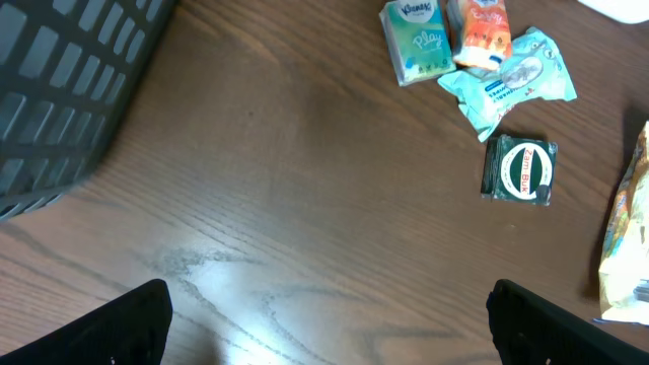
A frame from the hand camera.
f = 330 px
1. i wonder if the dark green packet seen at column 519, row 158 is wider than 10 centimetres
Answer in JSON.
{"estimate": false}
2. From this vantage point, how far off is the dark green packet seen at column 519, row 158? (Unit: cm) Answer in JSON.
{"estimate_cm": 32.2}
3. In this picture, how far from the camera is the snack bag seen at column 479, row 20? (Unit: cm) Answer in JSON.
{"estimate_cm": 28.8}
